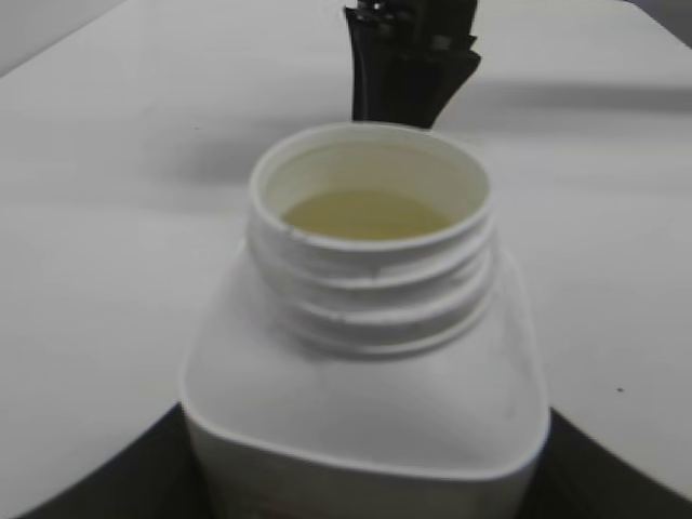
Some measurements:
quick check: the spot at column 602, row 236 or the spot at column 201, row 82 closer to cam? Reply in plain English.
the spot at column 602, row 236
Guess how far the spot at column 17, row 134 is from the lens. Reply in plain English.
About 31.6 centimetres from the camera.
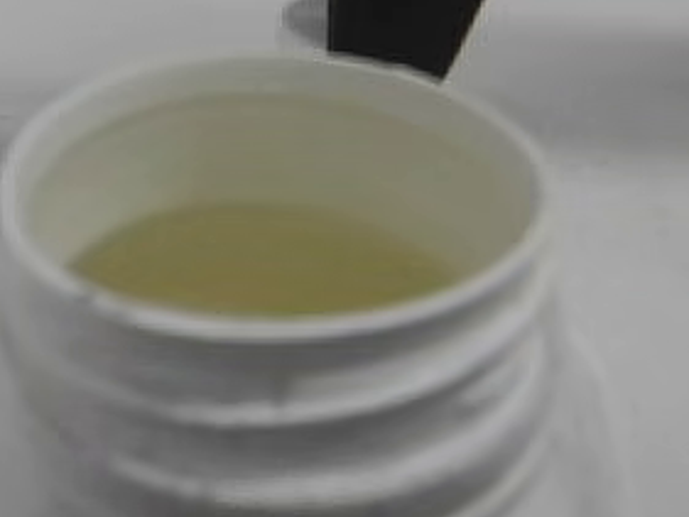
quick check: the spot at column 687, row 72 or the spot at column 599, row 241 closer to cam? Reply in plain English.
the spot at column 599, row 241
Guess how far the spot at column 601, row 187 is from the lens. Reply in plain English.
About 29.7 centimetres from the camera.
